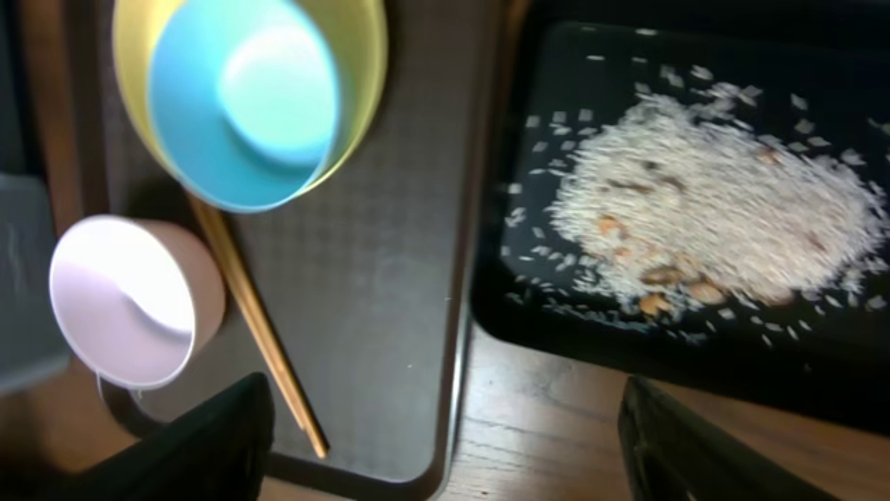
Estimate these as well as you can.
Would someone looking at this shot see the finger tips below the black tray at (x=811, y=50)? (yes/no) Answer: Yes
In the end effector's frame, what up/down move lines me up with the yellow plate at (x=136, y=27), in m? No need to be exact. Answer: Up 0.08 meters
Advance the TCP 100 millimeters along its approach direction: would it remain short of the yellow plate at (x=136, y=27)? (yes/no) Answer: Yes
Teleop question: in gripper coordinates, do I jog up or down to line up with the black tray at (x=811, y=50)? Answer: Up
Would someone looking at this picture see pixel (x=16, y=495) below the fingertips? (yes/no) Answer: Yes
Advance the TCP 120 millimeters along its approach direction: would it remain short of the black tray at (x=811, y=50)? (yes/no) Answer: Yes
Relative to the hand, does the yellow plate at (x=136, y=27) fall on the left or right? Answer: Left
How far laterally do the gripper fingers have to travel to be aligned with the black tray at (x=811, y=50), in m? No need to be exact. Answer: Right 0.18 meters
